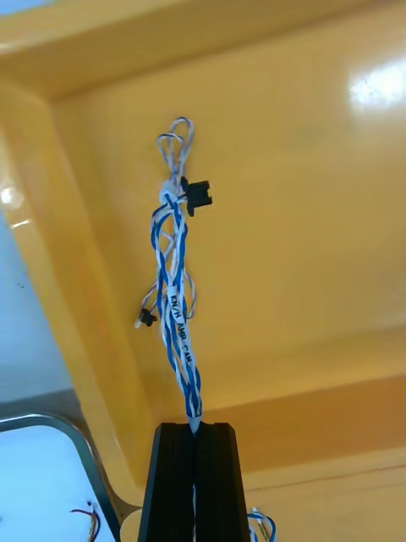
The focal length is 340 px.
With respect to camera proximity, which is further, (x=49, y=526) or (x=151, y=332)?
(x=49, y=526)

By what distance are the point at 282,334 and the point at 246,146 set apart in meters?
0.145

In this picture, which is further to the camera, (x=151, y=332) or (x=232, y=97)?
(x=151, y=332)

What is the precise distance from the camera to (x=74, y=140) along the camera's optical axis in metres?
0.232

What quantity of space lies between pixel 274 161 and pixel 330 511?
0.327 metres

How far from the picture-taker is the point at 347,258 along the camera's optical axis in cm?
24.9

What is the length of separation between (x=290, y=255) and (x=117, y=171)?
0.140 metres

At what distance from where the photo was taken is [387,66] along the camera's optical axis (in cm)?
21.4

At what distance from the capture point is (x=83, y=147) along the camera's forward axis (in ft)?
0.766

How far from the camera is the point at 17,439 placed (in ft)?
0.994

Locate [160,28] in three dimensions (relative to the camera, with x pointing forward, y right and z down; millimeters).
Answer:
(175, -19, -129)

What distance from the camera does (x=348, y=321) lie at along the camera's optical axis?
0.865 feet

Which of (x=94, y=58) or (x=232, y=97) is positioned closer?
(x=94, y=58)

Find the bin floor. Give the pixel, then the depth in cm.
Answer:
[381, 85], 21.7 cm

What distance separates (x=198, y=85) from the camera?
0.723ft

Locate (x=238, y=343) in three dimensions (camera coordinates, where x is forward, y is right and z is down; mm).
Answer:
(271, 34, 59)

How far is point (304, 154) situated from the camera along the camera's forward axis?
0.230 m

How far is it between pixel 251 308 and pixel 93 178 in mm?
153
